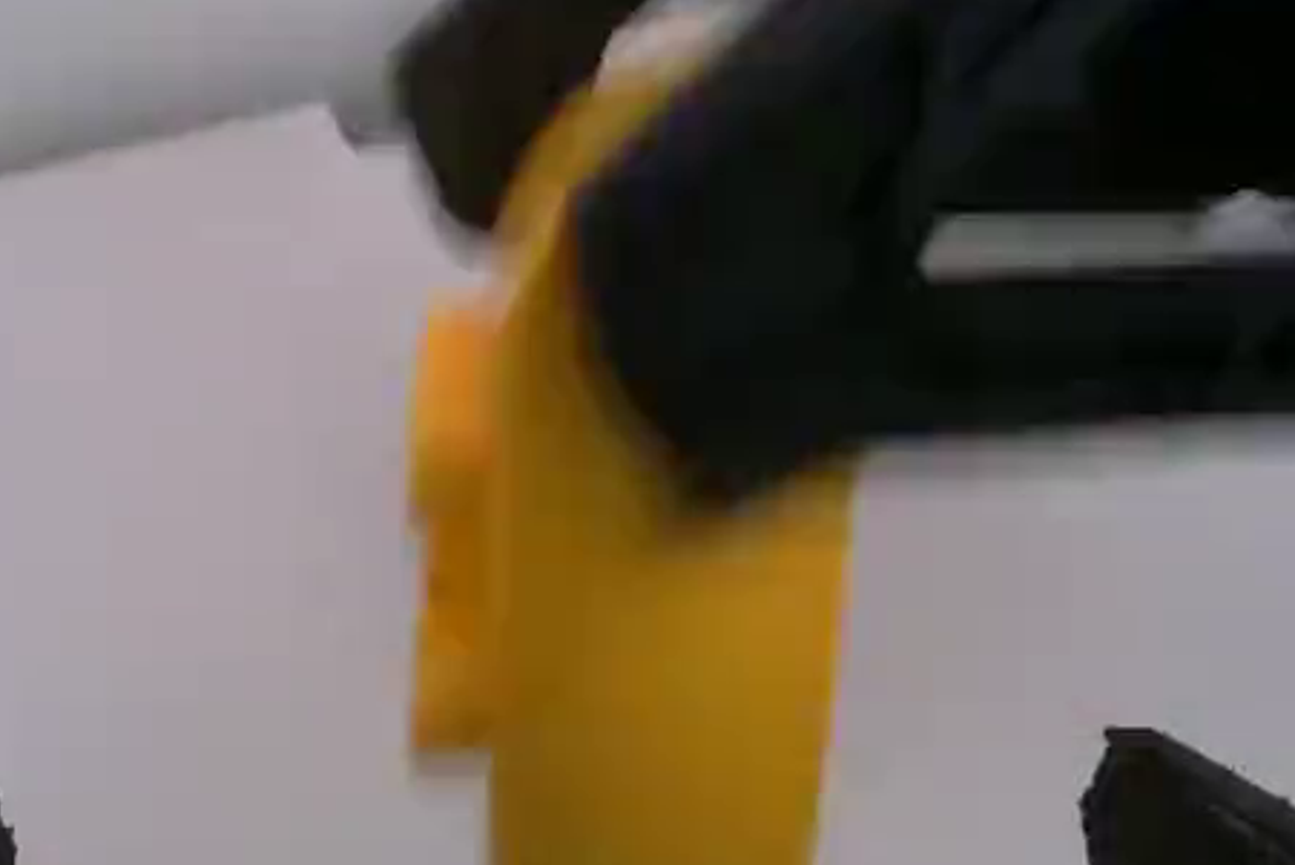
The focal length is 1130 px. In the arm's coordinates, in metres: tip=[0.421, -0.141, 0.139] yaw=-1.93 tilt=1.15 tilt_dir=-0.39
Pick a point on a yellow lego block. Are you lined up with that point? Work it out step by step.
Yellow lego block: at (664, 794)
Spot straight below the gripper: (549, 797)
Error right in the image ≈ 0.004 m
Error up in the image ≈ -0.011 m
Image right, in the arm's axes = (cos(yaw), sin(yaw)) = (cos(-1.93), sin(-1.93)) = (-0.352, -0.936)
Image up, in the arm's axes = (-sin(yaw), cos(yaw)) = (0.936, -0.352)
Move = error right * image right + error up * image up = 0.004 * (-0.352, -0.936) + (-0.011) * (0.936, -0.352) = (-0.012, 0.000) m
New position = tip + move = (0.421, -0.141) + (-0.012, 0.000) = (0.409, -0.141) m
Length of the move = sqrt((-0.012)^2 + 0.000^2) = 0.012 m
Lined up (within 0.02 m)? 0.012 < 0.02, so yes
